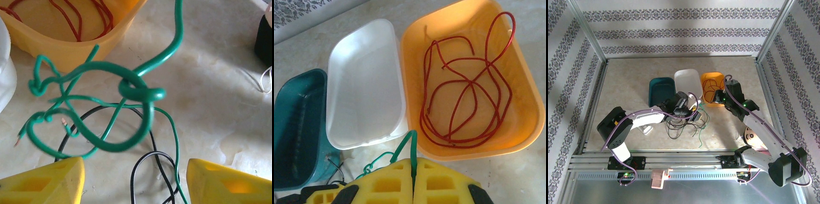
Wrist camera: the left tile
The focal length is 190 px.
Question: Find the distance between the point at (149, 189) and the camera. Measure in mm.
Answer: 183 mm

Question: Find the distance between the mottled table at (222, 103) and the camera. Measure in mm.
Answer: 252 mm

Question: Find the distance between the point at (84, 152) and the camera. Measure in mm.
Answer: 179 mm

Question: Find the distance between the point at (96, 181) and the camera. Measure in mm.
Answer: 173 mm

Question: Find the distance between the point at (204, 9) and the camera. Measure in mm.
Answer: 321 mm

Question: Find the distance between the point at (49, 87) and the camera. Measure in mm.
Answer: 194 mm

